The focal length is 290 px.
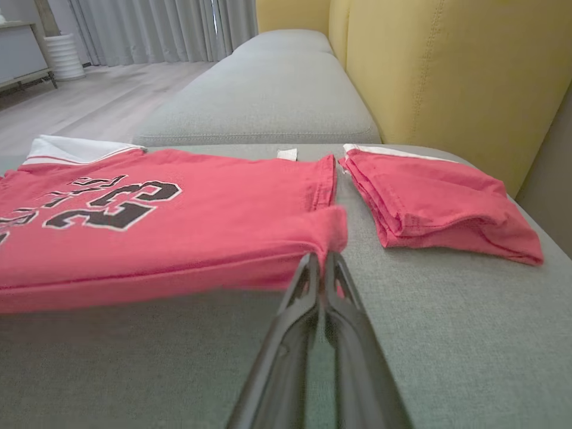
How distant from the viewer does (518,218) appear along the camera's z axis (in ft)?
0.79

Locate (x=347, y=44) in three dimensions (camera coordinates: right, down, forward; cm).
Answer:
(30.2, -83.2, 147.2)

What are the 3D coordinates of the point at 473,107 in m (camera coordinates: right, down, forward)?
(0.345, -0.199, 0.518)

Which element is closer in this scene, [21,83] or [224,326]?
[224,326]

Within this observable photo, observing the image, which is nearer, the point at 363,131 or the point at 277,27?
the point at 363,131

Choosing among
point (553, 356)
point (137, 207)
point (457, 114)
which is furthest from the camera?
point (457, 114)

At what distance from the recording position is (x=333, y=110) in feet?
2.23

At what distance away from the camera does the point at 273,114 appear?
0.66 meters

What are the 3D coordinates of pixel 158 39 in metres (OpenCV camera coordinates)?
(-1.380, -1.899, 3.459)

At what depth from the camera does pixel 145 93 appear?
2.42 metres

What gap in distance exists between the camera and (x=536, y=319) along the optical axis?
0.638 ft

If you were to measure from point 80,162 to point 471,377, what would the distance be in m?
0.45

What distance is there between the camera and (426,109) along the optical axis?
53.8 cm

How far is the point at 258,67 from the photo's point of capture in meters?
1.05

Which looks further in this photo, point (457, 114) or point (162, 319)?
point (457, 114)

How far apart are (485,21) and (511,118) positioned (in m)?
0.18

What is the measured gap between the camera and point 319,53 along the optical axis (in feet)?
4.54

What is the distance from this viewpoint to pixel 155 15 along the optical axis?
3.34 meters

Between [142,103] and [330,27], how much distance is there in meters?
1.43

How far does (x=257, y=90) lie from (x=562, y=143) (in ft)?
2.25

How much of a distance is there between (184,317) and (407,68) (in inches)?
22.54

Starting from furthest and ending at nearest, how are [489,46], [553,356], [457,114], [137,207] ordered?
[457,114] → [489,46] → [137,207] → [553,356]

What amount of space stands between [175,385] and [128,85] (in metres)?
3.00
